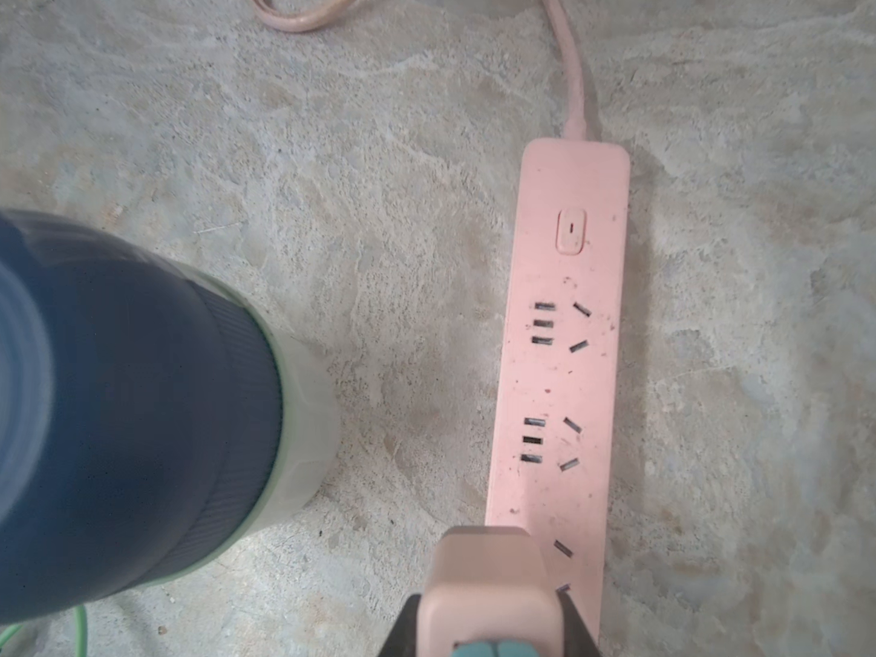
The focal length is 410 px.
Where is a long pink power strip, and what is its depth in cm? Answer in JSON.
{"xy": [560, 334], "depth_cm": 17.1}
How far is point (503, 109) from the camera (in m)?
0.208
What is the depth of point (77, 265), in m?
0.083
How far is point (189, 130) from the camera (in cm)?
21.2
